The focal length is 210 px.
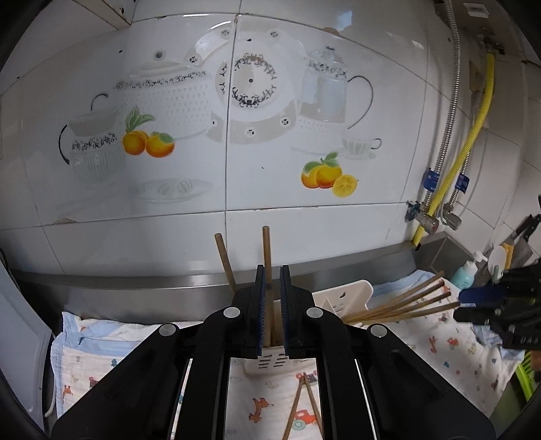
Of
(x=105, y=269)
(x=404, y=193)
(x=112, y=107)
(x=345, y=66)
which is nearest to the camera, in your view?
(x=112, y=107)

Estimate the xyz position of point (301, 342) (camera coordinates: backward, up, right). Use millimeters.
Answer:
(-66, -45, 10)

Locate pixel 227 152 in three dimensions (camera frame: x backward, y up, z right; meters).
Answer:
(-0.230, 0.077, -0.053)

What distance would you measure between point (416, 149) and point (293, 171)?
0.832 feet

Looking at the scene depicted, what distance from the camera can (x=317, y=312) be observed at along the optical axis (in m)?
0.077

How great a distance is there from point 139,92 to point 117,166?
9.0 centimetres

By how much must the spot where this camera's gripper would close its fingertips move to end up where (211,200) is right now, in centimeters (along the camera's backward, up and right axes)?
(-12.5, 5.9, -7.8)

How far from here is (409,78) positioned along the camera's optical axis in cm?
23.0

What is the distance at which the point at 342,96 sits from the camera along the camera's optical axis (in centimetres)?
22.8

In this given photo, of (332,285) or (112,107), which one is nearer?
(112,107)

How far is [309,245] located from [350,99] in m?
0.239

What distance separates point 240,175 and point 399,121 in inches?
10.58

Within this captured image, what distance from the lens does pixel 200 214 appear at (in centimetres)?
26.1

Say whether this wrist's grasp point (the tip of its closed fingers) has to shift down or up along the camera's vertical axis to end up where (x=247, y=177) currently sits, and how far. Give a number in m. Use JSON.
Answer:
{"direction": "up", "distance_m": 0.086}

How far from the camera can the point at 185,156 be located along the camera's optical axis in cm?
21.7

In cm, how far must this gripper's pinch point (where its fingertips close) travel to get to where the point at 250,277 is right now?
20.1

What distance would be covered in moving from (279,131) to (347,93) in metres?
0.110

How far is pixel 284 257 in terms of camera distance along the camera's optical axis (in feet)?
1.124

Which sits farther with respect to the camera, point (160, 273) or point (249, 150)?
point (160, 273)

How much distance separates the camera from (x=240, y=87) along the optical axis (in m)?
0.194

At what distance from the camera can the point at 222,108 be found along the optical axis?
0.202 m

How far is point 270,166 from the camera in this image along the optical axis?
0.255 meters

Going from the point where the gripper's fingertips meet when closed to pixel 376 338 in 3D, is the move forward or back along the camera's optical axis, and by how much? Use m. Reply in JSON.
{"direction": "back", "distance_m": 0.071}

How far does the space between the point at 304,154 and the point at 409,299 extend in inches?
9.35

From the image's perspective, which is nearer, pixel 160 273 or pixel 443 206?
pixel 160 273

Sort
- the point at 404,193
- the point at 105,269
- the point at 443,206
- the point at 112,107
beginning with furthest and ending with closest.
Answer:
1. the point at 443,206
2. the point at 404,193
3. the point at 105,269
4. the point at 112,107

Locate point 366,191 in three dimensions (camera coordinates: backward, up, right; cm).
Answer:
(-32.2, 4.6, 15.7)
